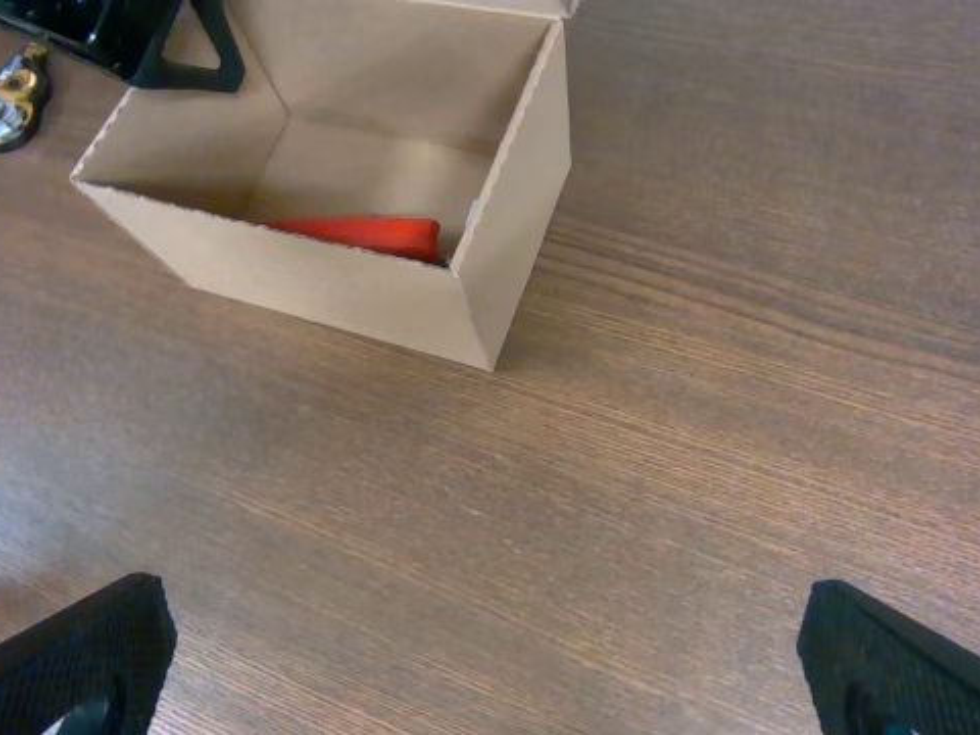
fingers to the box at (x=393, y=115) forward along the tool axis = 34 cm.
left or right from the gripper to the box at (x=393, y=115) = Left.
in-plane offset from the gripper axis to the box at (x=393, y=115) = 6 cm to the left, then 4 cm up.
